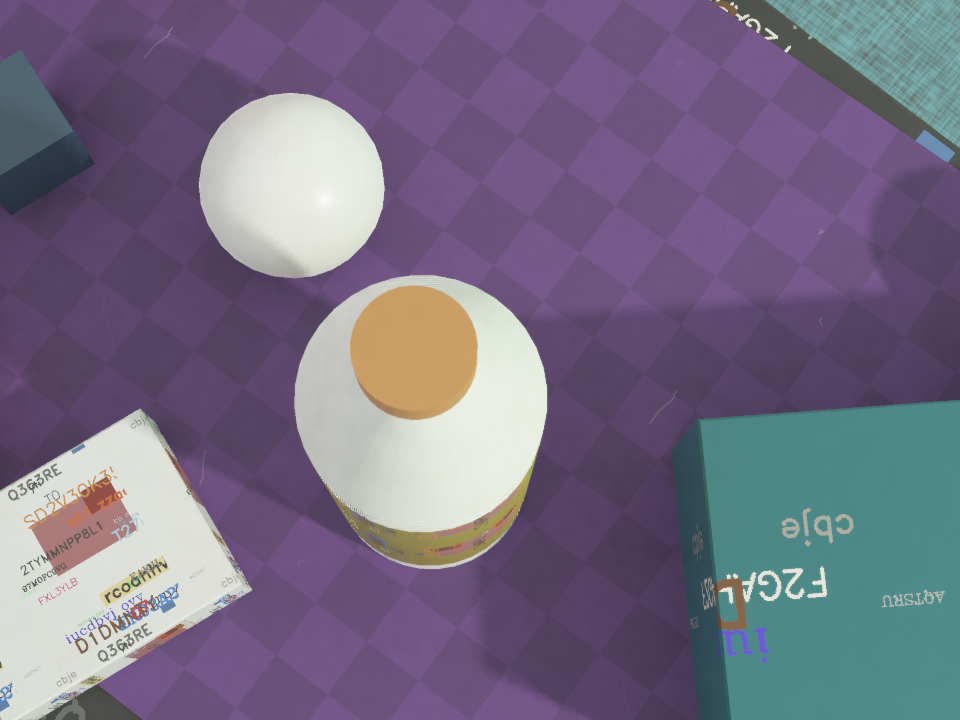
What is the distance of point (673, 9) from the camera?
64.1cm

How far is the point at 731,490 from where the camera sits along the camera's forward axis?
21.01 inches

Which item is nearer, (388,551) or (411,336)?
(411,336)

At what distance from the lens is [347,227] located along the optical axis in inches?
22.57

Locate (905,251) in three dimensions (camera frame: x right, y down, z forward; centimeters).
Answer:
(15.7, -4.0, 62.3)

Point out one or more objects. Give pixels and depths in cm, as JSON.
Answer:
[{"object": "ball", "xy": [291, 185], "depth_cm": 56.0}]

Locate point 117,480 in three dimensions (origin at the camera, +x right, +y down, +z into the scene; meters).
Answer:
(-0.123, 0.041, 0.572)

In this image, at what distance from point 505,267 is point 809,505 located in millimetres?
151

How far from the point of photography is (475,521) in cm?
47.6

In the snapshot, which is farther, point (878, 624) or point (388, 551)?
point (388, 551)

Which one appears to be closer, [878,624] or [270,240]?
[878,624]

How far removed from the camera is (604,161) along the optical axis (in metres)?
0.629

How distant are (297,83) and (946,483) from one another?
10.93 inches

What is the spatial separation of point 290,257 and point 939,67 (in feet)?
2.947

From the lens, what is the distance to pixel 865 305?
2.028ft

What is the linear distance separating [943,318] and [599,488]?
0.464ft

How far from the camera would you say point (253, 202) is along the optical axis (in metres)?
0.562

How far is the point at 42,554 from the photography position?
0.567m
